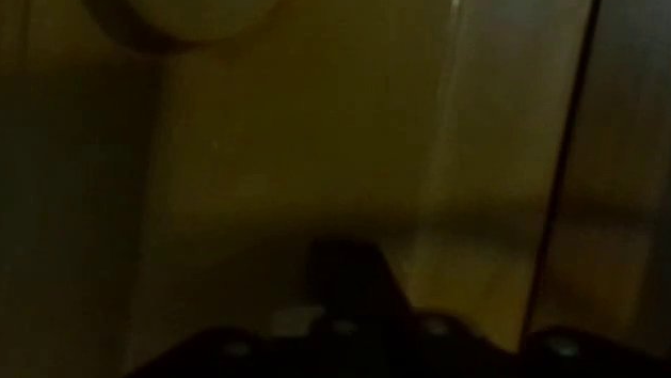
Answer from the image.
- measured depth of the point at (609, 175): 17.4cm
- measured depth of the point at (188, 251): 17.1cm
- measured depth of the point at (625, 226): 17.7cm
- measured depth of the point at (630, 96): 17.2cm
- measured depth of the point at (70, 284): 17.2cm
